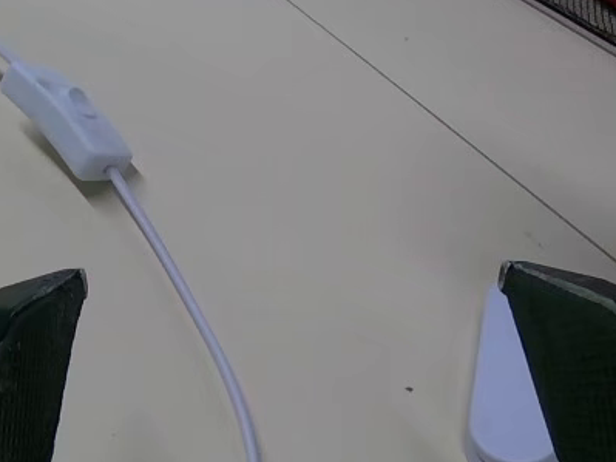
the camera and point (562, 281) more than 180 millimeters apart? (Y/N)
N

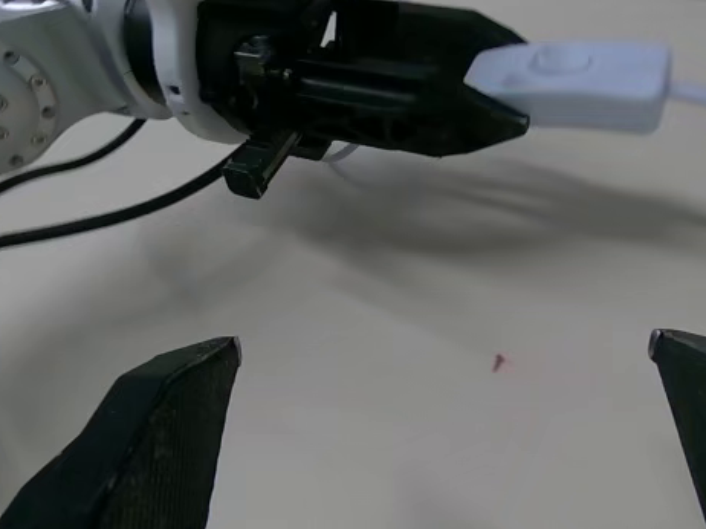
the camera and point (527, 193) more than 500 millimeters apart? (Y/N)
N

